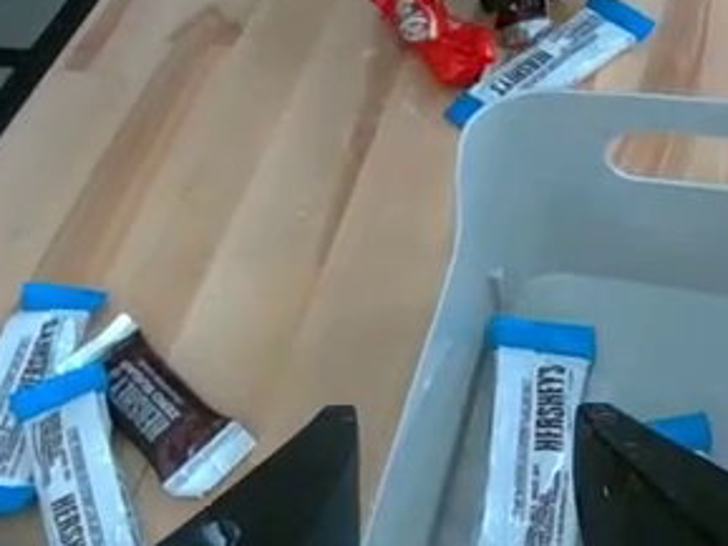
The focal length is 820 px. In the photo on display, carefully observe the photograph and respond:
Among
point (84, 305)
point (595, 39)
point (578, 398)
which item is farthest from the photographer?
point (595, 39)

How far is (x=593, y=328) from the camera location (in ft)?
0.866

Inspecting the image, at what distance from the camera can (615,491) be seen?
0.290 ft

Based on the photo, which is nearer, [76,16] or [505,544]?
[505,544]

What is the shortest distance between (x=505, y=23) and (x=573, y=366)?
181 millimetres

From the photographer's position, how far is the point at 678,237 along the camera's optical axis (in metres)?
0.256

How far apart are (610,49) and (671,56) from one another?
0.027m

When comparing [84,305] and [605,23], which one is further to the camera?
[605,23]

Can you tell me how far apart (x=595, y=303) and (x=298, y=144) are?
0.151 meters

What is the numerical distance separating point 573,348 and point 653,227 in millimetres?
46

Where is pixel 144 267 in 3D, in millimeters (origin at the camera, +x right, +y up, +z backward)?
(-87, 2, -334)

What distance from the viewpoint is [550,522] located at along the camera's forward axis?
223mm

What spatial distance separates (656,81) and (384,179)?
0.399 feet

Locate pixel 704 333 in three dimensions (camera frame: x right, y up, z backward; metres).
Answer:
(0.111, -0.020, -0.261)

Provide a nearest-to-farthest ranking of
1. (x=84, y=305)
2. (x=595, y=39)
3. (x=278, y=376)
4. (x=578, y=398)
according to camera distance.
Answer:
(x=578, y=398), (x=278, y=376), (x=84, y=305), (x=595, y=39)

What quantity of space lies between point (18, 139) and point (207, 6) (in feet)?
0.388

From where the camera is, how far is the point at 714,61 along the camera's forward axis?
0.340 m

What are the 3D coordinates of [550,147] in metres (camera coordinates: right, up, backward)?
(0.056, 0.037, -0.243)

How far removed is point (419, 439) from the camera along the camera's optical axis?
217 mm

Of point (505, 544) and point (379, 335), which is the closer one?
point (505, 544)

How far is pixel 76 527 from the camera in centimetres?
25.4

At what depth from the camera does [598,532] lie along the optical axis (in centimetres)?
9.4

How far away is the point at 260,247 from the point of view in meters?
0.328
